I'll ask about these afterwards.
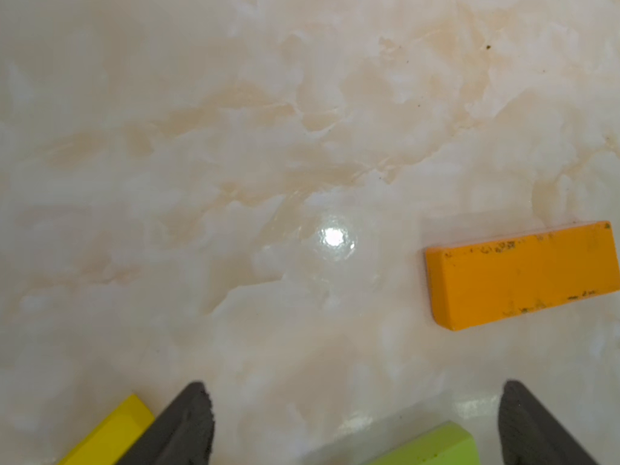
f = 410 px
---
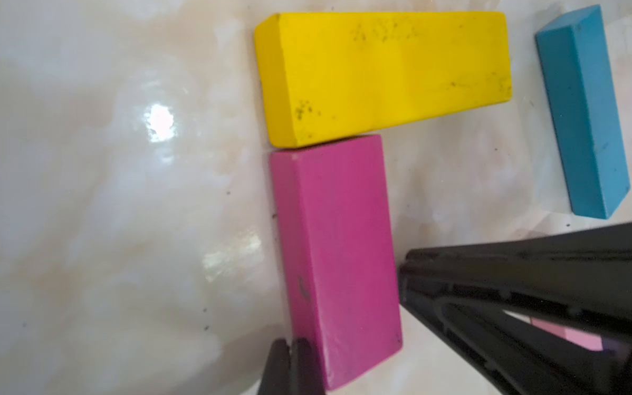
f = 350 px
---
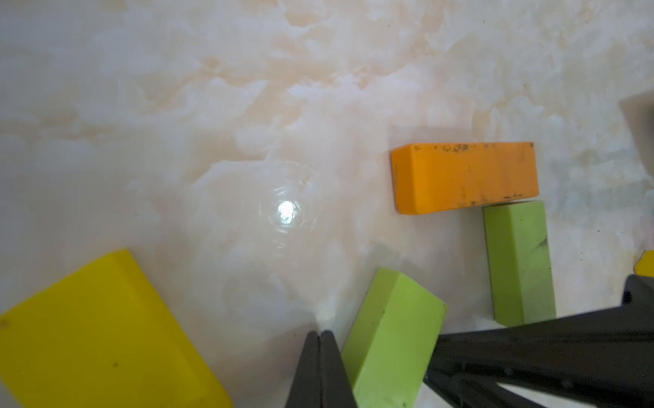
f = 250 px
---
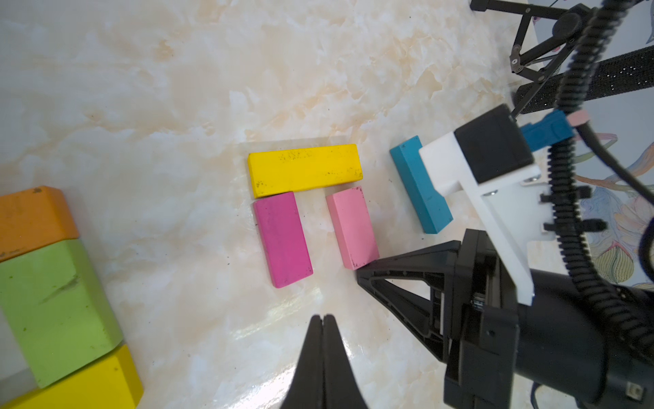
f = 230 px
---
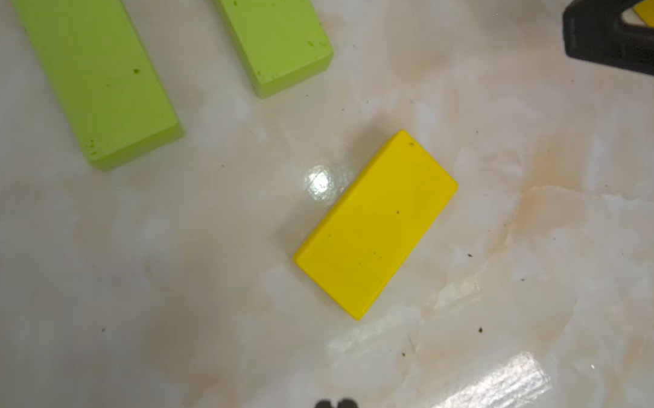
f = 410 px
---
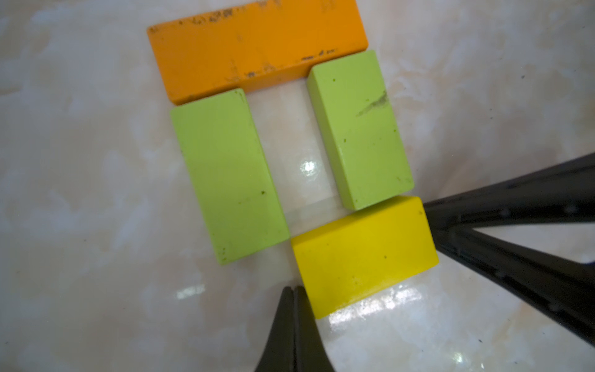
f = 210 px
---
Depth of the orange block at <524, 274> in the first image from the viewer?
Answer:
That's 155 mm.
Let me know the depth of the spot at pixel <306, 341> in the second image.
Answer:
Looks like 94 mm.
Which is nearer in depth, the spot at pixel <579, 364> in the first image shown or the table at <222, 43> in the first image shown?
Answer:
Closer: the table at <222, 43> in the first image shown
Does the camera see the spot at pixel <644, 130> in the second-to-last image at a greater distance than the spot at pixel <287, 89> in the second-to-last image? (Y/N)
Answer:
Y
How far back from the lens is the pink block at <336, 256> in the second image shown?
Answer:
The depth is 93 mm.
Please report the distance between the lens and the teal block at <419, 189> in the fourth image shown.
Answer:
About 219 mm from the camera.
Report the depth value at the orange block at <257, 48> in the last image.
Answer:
Estimated at 84 mm.
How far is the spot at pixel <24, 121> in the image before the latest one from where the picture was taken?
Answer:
Around 138 mm.
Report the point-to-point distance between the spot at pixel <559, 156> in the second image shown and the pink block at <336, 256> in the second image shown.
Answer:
Best guess: 146 mm.
